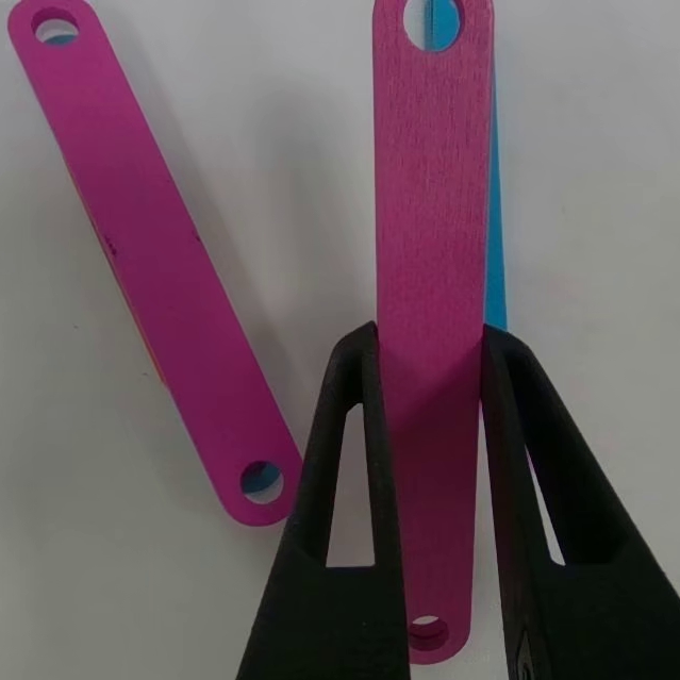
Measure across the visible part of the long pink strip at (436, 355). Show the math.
Real size ≈ 10.8 cm
Endpoints: (433, 47), (440, 661)
Size in pixels = √((440 − 433)² + (661 − 47)²) = 614 px
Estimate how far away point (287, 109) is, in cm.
18.0
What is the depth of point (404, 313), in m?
0.111
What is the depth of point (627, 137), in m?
0.207
